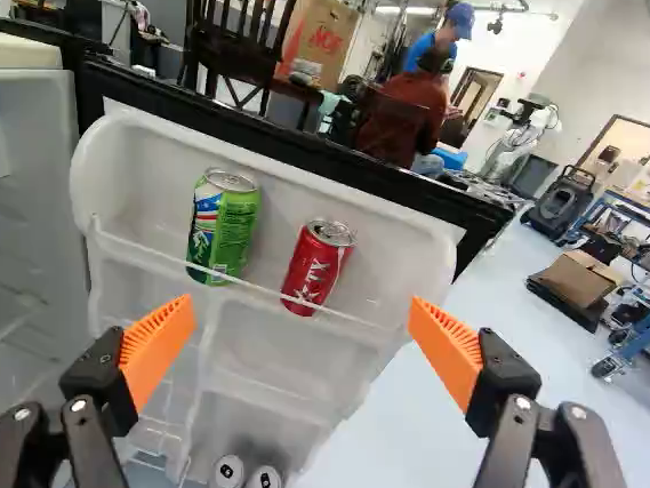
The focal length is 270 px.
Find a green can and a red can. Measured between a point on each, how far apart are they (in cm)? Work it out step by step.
Green can: pixel (222, 225), depth ~ 25.4 cm
Red can: pixel (317, 266), depth ~ 26.8 cm
Gap in the image plane ~ 9.7 cm
Depth gap = 26.8 - 25.4 = 1.4 cm
Distance = sqrt(gap in the image plane**2 + depth gap**2) = sqrt(9.7**2 + 1.4**2) = 9.8 cm
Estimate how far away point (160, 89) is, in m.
0.264
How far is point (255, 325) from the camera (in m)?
0.342
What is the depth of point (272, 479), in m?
0.504
